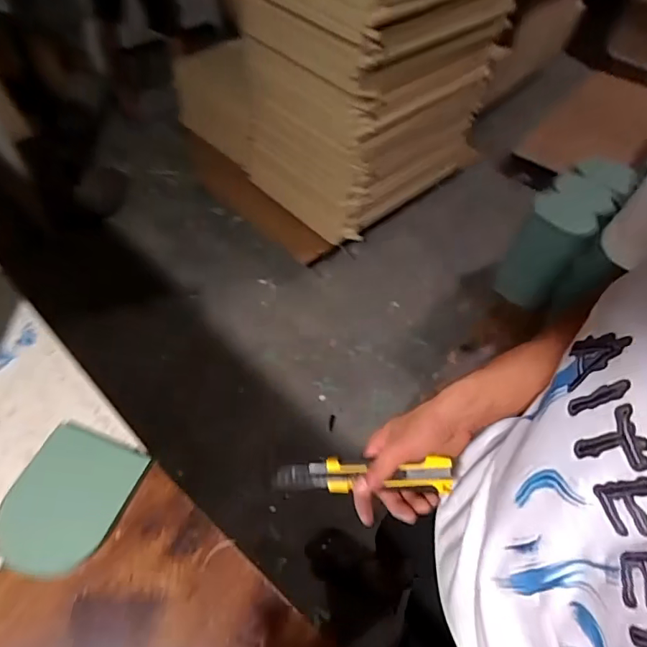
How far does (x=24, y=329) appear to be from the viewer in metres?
0.75

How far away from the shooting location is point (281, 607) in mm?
559

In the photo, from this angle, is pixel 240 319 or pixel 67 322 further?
pixel 240 319

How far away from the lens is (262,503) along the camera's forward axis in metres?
1.42

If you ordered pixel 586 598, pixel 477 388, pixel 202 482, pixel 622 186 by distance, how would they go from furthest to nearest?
1. pixel 622 186
2. pixel 202 482
3. pixel 477 388
4. pixel 586 598

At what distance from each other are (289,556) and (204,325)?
84.0 cm

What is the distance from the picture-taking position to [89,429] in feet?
2.16

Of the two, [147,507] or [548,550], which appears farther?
[147,507]

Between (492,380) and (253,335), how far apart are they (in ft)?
4.57

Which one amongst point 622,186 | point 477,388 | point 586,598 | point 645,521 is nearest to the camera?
point 645,521

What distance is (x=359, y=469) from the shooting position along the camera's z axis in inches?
18.67

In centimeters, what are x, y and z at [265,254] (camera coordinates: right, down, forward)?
(-25.1, -29.2, 200.8)

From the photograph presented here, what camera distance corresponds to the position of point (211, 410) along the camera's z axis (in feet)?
5.16

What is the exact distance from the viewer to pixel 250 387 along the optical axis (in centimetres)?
162.4

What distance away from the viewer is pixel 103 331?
60.50 inches

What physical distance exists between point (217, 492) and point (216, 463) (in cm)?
12.9

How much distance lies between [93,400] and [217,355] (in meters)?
0.98

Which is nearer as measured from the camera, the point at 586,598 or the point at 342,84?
the point at 586,598

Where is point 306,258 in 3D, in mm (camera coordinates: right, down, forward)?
(-75, -268, 1969)

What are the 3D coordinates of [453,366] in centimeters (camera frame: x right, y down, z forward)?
(43.0, 14.4, 158.9)

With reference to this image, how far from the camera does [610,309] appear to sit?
10.64 inches

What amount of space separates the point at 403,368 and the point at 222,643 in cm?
129.9

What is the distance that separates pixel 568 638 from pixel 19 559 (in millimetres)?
577
